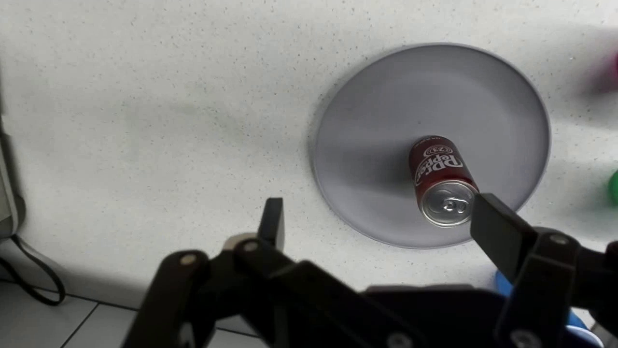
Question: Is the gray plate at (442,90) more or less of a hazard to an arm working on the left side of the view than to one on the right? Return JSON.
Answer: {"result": "less"}

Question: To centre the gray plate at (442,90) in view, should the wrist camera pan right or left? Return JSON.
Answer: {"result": "right"}

